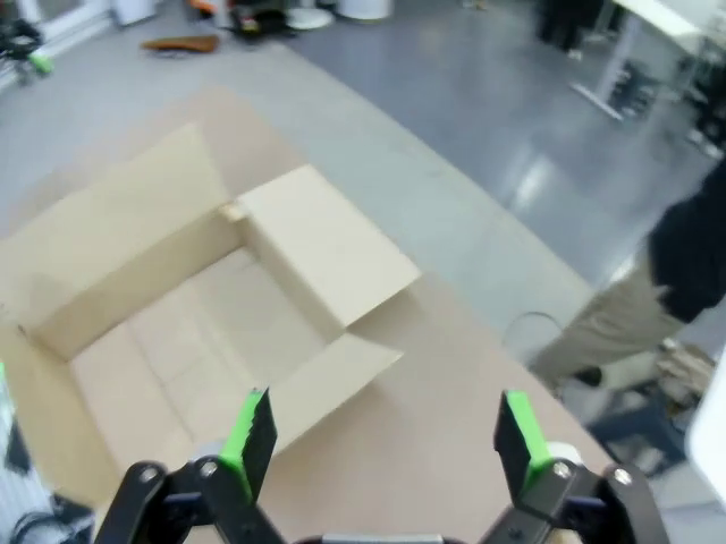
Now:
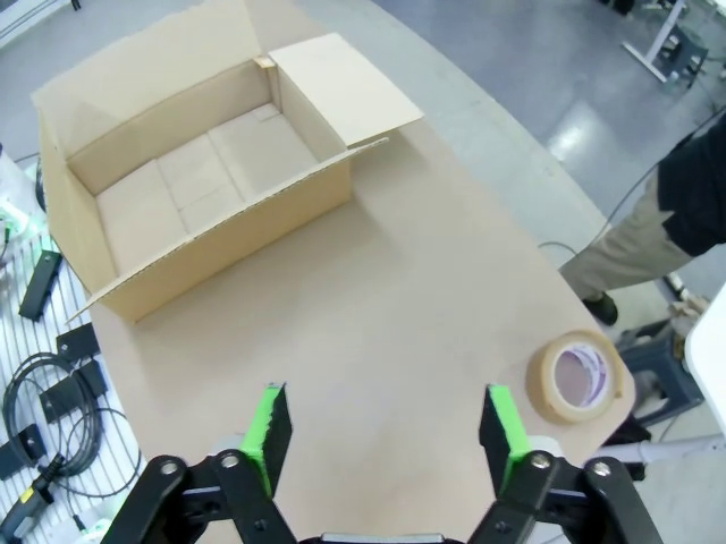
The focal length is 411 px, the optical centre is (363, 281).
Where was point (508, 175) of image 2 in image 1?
[477, 246]
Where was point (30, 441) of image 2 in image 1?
out of view
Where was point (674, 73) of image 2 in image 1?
[629, 110]
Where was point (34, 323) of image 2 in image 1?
[23, 479]
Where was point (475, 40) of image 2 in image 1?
[429, 102]
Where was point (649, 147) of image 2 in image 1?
[611, 192]
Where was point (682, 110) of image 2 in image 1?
[639, 146]
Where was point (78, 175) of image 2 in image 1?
[45, 347]
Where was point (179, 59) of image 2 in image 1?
[139, 215]
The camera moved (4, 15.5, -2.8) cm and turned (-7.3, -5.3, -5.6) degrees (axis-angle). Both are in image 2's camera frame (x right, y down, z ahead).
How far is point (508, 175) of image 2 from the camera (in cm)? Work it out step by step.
Same point in image 1: (477, 246)
Lens distortion: too large to triangulate
Estimated depth ≈ 172.6 cm
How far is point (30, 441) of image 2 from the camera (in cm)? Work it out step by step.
Same point in image 1: out of view, so can't triangulate
Estimated depth ≈ 52.8 cm
